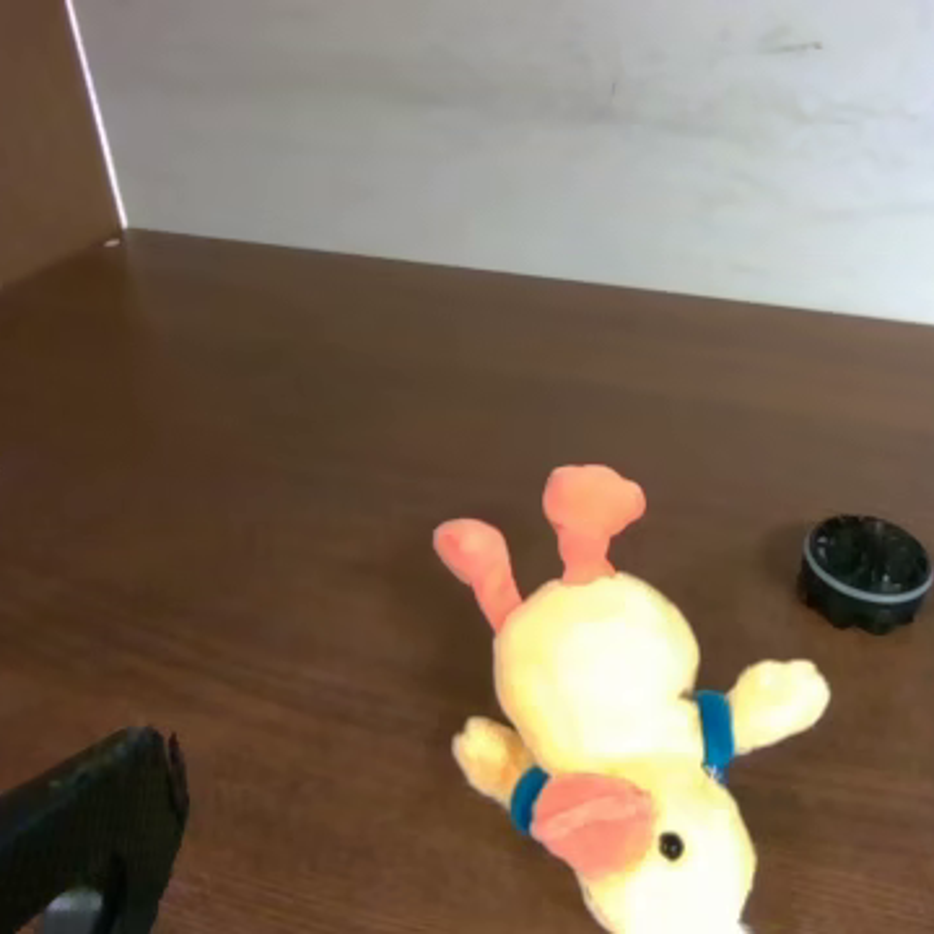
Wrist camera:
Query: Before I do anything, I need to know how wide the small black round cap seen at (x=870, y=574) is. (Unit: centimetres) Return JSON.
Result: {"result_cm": 5.1}
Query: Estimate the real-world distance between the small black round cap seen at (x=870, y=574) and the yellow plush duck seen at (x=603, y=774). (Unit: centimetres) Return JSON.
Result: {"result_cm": 16.7}
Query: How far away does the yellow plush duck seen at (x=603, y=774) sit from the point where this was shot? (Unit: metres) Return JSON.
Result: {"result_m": 0.237}
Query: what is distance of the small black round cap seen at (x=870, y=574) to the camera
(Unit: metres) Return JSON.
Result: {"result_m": 0.352}
